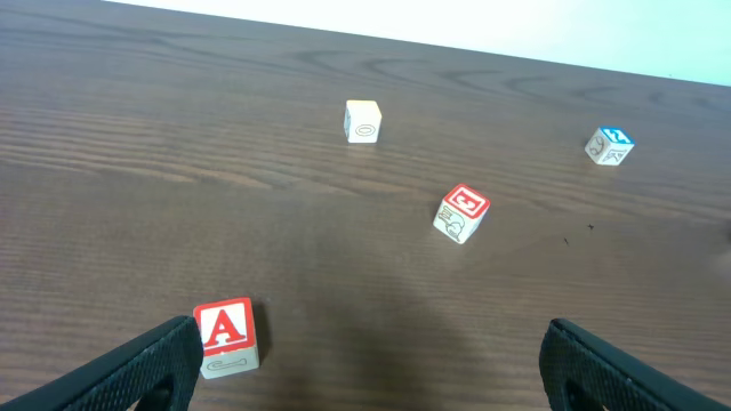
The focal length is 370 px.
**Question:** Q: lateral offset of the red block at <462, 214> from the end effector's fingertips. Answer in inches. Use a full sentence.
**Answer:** Measured left/right from the fingertips, the red block at <462, 214> sits 3 inches right.

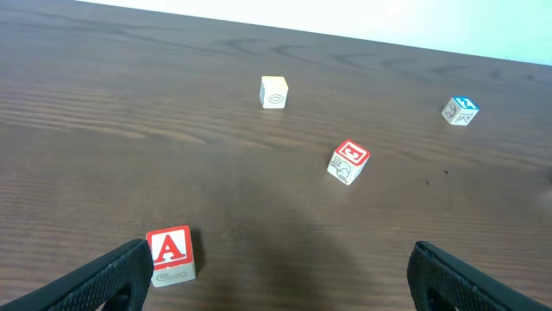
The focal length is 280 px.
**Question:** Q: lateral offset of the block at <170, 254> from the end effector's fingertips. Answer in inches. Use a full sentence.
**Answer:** Measured left/right from the fingertips, the block at <170, 254> sits 3 inches left.

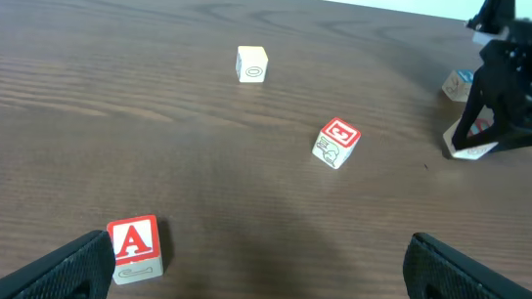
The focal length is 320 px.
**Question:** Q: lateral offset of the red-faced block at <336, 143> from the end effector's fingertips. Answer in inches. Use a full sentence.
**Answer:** Measured left/right from the fingertips, the red-faced block at <336, 143> sits 3 inches right.

